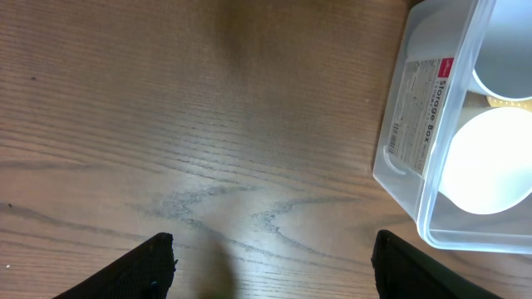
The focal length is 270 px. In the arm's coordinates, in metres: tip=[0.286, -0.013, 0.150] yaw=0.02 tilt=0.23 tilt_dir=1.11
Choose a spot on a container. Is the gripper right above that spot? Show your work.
Container: at (447, 24)
Going straight down, the gripper lands at: (248, 142)
Error right in the image ≈ 0.133 m
Error up in the image ≈ 0.095 m
Image right, in the arm's axes = (cos(yaw), sin(yaw)) = (cos(0.02), sin(0.02)) = (1.000, 0.020)
Image up, in the arm's axes = (-sin(yaw), cos(yaw)) = (-0.020, 1.000)
Move = error right × image right + error up × image up = 0.133 × (1.000, 0.020) + 0.095 × (-0.020, 1.000) = (0.131, 0.098) m
Goal = tip + move = (0.286, -0.013) + (0.131, 0.098) = (0.417, 0.085) m
Length of the move = √(0.131² + 0.098²) = 0.164 m
Lined up (within 0.02 m)? 0.164 ≥ 0.02, so no
